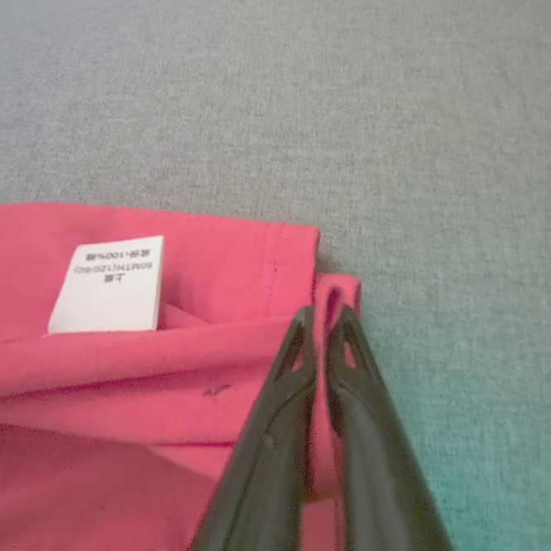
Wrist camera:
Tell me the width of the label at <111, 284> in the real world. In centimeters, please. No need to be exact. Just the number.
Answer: 3
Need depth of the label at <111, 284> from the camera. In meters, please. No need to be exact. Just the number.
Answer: 0.11
